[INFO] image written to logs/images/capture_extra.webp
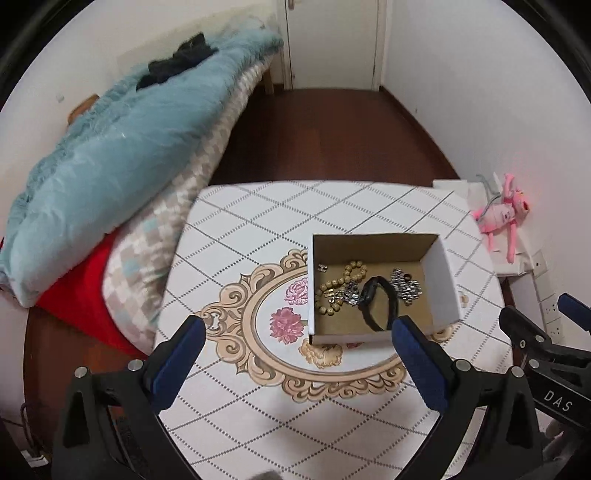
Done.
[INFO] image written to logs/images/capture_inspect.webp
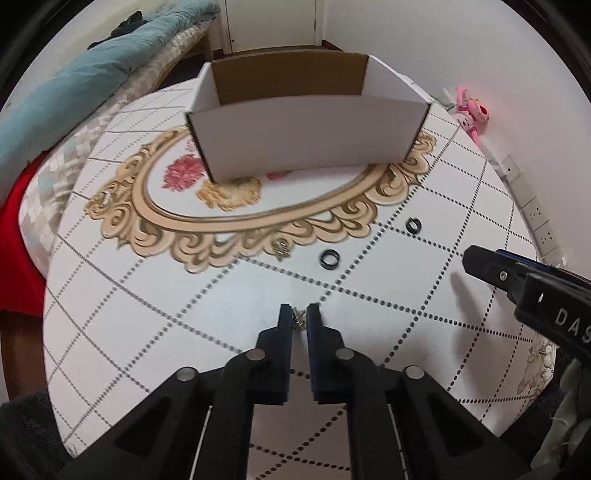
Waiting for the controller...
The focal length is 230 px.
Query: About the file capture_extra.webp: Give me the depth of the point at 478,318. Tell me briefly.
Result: Approximately 25.6 centimeters.
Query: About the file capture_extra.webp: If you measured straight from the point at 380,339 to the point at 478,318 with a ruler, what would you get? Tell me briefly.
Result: roughly 17.9 centimeters
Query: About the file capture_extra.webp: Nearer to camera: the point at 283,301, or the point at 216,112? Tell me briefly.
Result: The point at 283,301 sits closer.
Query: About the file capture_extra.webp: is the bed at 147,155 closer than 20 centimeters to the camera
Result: no
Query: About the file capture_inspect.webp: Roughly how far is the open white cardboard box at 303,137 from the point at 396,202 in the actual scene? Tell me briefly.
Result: Roughly 8.9 centimeters.
